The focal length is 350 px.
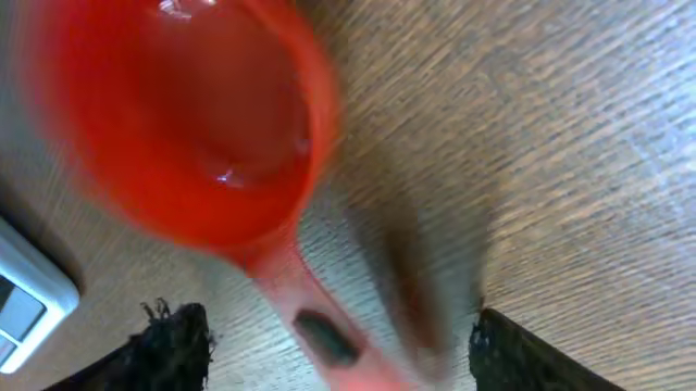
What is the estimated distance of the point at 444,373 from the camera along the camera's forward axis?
11.4cm

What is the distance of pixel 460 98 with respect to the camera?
0.250 feet

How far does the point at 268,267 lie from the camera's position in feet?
0.40

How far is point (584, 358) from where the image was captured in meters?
0.09

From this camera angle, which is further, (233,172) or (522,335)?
(233,172)

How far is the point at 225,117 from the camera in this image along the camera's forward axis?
0.09 metres

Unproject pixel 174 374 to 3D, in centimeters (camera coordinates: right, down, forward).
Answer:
(-3.8, 4.0, 7.9)

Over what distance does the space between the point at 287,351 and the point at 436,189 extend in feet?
0.31

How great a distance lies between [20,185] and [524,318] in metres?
0.20

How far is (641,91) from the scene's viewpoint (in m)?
0.07

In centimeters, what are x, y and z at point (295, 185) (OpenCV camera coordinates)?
(-1.3, -0.3, 9.6)

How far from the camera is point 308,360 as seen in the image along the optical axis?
0.448ft

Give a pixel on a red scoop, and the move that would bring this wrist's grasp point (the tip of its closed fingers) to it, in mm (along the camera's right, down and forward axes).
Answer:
[185,120], offset (-44, -56, 2)

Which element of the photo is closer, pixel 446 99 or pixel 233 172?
pixel 446 99

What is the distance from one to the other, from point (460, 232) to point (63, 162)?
14.9 cm

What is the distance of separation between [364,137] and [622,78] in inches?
2.07

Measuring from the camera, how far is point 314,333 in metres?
0.13
